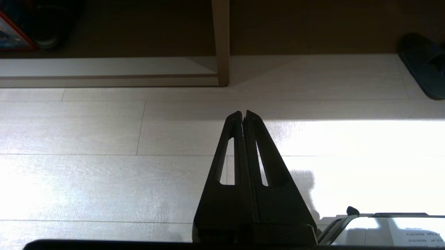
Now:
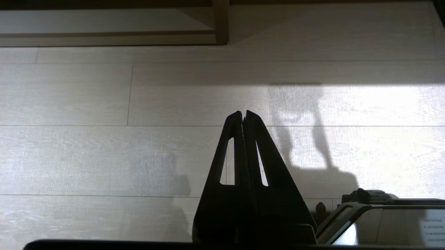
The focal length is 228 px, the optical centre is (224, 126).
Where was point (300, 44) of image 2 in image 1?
[290, 86]
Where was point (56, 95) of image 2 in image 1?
[74, 128]
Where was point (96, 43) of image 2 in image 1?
[115, 84]
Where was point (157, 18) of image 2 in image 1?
[169, 64]
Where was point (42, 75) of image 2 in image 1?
[65, 111]
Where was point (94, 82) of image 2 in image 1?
[110, 117]
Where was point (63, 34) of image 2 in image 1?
[89, 76]
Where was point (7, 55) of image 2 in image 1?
[38, 94]
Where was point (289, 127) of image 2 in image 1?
[284, 156]
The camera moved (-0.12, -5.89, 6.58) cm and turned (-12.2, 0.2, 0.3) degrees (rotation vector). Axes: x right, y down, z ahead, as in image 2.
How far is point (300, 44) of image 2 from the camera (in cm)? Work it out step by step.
Match in image 1: (290, 86)
Lens distortion: small
With the camera's turn undone = (290, 86) rotated by (12.2, -0.2, -0.3) degrees = (293, 33)
Disparity in y = 33 - 44 = -11 px
Pixels from centre = 33 - 126 = -93 px
Depth = (focal length × move down - pixels from centre × move ahead) / disparity = (228 × (-5.89) - (-93) × 6.58) / (-11) = (-1342.92 - (-611.94)) / (-11) = -730.98 / (-11) = 66.5 cm
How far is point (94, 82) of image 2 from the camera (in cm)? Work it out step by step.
Match in image 1: (110, 117)
Lens distortion: small
With the camera's turn undone = (110, 117) rotated by (12.2, -0.2, -0.3) degrees = (105, 68)
Disparity in y = 68 - 82 = -14 px
Pixels from centre = 68 - 126 = -58 px
Depth = (focal length × move down - pixels from centre × move ahead) / disparity = (228 × (-5.89) - (-58) × 6.58) / (-14) = (-1342.92 - (-381.64)) / (-14) = -961.28 / (-14) = 68.7 cm
